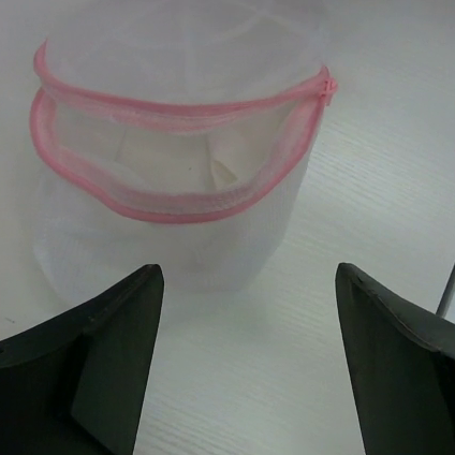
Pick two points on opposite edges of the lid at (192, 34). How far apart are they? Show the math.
Physical span ≈ 20.6 cm
Opposite edges: (48, 40), (323, 29)
Span in the image = √((323 - 48)² + (40 - 29)²) = 275 px
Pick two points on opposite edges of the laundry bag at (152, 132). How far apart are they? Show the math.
Physical span ≈ 20.4 cm
Opposite edges: (33, 137), (318, 127)
Span in the image = √((318 - 33)² + (137 - 127)²) = 285 px
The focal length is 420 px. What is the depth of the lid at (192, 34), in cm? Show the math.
Distance = focal length × physical span / span in the image = 420 × 20.6 / 275 = 31.5 cm
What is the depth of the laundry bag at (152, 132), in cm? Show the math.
Distance = focal length × physical span / span in the image = 420 × 20.4 / 285 = 30.1 cm
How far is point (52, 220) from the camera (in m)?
0.291
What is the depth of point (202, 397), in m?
0.286
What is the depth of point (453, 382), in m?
0.064
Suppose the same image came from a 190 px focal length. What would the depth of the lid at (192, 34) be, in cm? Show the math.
Distance = focal length × physical span / span in the image = 190 × 20.6 / 275 = 14.2 cm
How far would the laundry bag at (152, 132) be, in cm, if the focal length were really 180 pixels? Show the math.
Distance = focal length × physical span / span in the image = 180 × 20.4 / 285 = 12.9 cm
